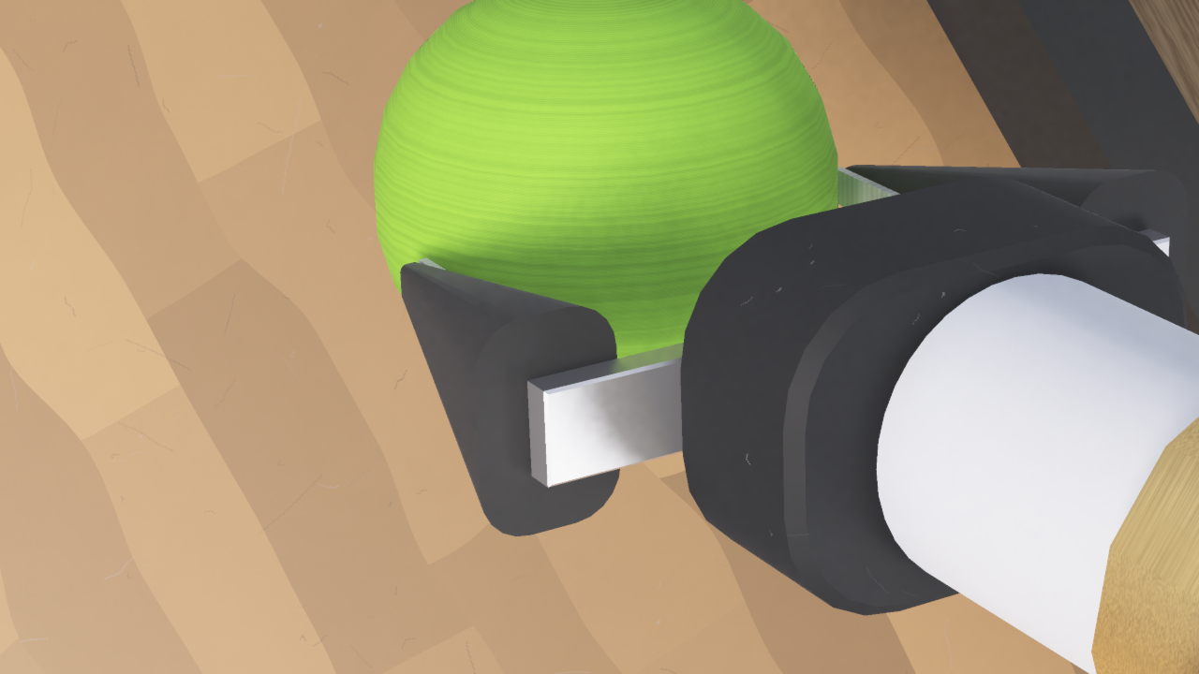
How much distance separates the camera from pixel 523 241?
1.706 ft

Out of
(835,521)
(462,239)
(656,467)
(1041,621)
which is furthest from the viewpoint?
(656,467)

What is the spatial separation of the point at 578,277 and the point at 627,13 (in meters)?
0.046

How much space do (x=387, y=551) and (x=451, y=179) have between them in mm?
263

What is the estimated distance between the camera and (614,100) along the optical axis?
51.8 cm

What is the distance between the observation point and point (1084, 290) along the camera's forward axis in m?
0.449

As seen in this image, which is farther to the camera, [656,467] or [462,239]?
[656,467]

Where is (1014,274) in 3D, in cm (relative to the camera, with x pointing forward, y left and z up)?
(45.6, -6.0, 0.9)

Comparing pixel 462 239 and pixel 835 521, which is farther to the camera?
pixel 462 239

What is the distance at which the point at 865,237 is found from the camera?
0.462 metres

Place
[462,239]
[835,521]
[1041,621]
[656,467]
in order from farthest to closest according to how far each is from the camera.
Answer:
[656,467] > [462,239] > [835,521] > [1041,621]

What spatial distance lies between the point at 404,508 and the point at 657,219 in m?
0.271

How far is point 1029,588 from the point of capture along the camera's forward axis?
423 millimetres

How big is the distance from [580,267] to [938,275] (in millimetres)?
86

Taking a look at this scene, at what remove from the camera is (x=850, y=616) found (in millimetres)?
775

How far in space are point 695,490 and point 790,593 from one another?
0.999 ft

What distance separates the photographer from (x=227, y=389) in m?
0.775

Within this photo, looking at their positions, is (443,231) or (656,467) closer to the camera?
(443,231)

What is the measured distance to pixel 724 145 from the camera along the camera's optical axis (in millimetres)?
522

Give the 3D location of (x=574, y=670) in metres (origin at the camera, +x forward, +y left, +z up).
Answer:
(0.775, 0.006, -0.082)

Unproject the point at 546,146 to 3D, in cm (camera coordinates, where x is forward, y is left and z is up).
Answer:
(51.8, 0.9, 3.1)

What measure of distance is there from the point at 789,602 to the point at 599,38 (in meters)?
0.279

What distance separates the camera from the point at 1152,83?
65.5cm
